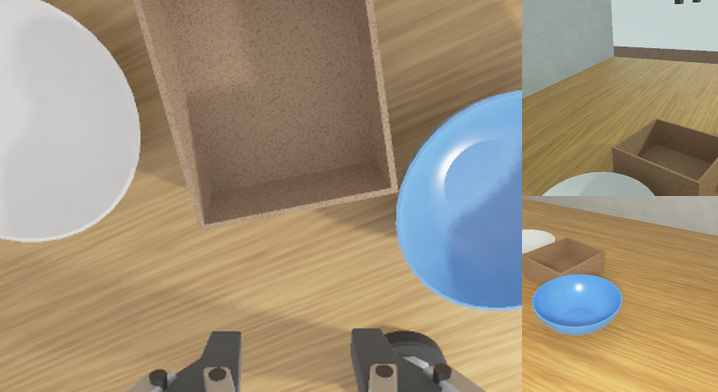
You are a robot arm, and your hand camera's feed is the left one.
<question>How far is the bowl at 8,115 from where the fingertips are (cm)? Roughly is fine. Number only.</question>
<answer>38</answer>
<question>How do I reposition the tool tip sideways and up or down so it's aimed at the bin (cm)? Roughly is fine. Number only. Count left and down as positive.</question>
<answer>[0, -1]</answer>
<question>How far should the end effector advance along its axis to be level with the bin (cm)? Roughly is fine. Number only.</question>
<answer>32</answer>
